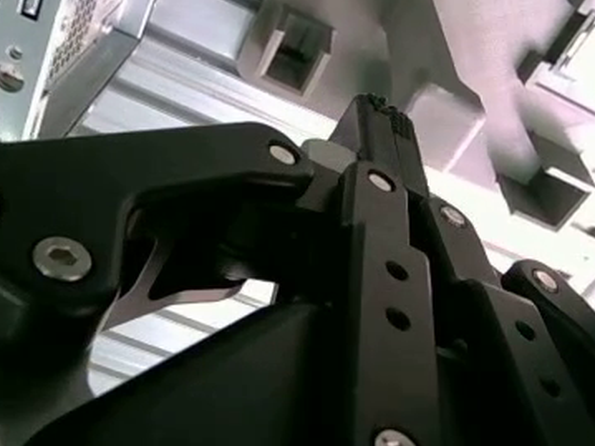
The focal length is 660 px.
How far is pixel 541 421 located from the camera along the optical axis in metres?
0.078

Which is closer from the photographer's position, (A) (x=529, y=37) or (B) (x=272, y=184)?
(B) (x=272, y=184)

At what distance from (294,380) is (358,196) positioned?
0.139ft

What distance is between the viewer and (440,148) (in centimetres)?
23.1

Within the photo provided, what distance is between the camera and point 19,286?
0.071 m

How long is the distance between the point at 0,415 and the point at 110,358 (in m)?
0.471

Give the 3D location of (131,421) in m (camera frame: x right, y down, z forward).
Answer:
(-0.016, 0.019, 0.066)

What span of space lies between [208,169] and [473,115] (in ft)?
0.470

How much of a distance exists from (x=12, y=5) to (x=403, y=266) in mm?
144

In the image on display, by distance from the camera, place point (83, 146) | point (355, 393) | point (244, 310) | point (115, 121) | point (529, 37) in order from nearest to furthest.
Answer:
point (355, 393)
point (83, 146)
point (529, 37)
point (115, 121)
point (244, 310)

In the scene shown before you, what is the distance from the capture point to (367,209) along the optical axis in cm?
11.0

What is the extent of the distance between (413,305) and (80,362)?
43 millimetres

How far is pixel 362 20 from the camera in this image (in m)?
0.346

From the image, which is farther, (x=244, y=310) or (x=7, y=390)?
(x=244, y=310)

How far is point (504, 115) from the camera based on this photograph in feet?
1.222

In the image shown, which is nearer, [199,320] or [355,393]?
[355,393]

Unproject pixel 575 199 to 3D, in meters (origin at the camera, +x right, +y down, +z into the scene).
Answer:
(0.155, -0.013, 0.360)

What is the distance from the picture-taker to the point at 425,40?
268 mm

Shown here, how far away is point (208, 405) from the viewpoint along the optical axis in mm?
71

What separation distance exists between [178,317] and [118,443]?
436 millimetres

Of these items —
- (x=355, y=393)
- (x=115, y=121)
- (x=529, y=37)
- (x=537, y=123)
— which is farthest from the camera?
(x=115, y=121)

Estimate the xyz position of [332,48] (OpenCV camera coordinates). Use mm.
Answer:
(19, -96, 357)

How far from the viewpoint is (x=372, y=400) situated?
0.072 m
